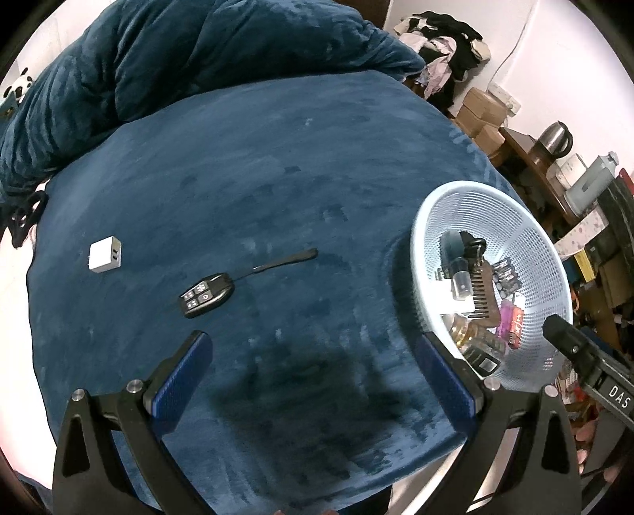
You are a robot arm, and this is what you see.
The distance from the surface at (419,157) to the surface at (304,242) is 28cm.
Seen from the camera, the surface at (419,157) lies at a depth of 38cm.
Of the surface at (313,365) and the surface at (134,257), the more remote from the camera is the surface at (134,257).
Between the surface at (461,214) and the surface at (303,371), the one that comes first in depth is the surface at (303,371).
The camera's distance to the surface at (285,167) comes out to 34cm.
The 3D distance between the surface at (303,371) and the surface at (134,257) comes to 26cm.
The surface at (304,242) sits 28cm from the camera.
